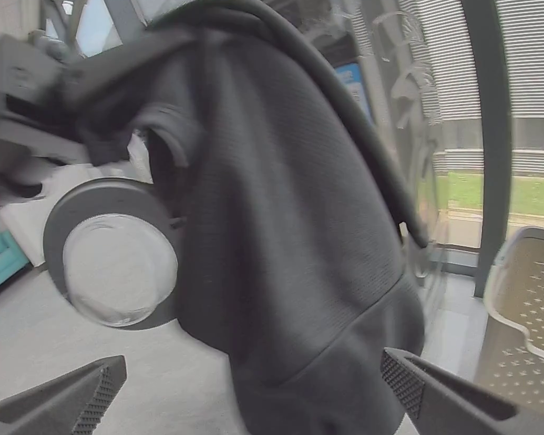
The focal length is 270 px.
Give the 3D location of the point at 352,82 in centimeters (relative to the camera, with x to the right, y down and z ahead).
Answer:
(8.0, -13.1, 24.7)

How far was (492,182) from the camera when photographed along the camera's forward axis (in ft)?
1.53

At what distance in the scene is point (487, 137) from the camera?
436 mm

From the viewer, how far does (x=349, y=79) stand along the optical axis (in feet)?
0.81

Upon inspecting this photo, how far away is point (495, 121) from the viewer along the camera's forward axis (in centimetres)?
40.9

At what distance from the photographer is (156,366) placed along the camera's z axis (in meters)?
0.81

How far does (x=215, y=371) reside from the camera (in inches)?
28.91

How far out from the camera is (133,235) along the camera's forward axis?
609 millimetres

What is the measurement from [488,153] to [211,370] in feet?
2.90

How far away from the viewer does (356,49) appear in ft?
0.75

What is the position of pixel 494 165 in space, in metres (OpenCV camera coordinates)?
(0.436, -0.102, 0.448)

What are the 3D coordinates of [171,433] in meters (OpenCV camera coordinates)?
(-0.261, 0.578, 0.583)

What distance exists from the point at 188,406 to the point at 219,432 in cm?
13.6

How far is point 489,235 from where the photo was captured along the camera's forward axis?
0.51 m
